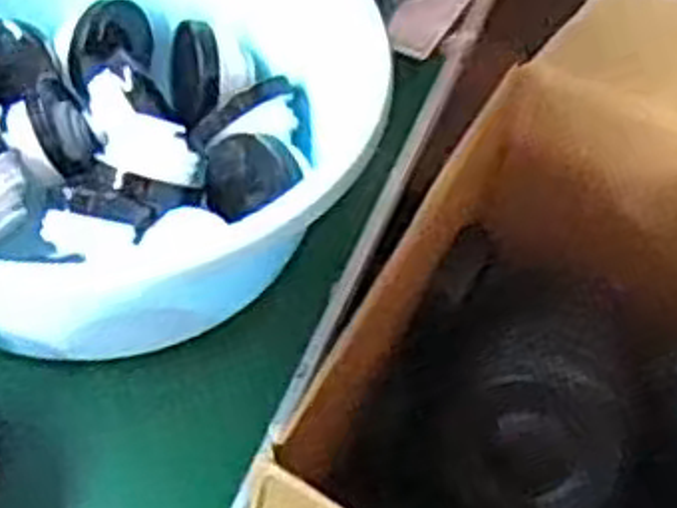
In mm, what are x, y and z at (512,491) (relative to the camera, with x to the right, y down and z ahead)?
(114, 158, 793)

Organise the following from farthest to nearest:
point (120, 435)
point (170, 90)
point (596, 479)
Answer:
1. point (170, 90)
2. point (596, 479)
3. point (120, 435)

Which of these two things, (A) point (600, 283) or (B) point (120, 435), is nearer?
(B) point (120, 435)

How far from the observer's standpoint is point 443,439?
800mm

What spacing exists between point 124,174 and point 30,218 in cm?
7.3

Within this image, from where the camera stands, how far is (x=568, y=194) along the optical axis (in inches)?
36.45

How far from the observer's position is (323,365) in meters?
0.724

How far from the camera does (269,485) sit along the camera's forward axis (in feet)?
2.059

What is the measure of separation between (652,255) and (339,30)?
30.1 cm

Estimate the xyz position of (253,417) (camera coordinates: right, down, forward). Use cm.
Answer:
(-5.4, 10.4, 73.9)

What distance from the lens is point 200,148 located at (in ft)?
2.583

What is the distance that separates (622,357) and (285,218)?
335mm

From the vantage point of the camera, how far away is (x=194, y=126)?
802 millimetres

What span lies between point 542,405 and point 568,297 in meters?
0.199

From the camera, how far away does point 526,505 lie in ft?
2.596

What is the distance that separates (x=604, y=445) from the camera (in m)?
0.788

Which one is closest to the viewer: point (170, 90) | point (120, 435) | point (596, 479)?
point (120, 435)

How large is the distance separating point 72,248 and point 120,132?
0.313ft

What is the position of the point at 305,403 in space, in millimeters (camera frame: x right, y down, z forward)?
(-20, 90, 698)

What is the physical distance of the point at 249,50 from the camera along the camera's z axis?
33.01 inches

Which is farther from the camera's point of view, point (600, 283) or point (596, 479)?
point (600, 283)

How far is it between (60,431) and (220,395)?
0.344 ft
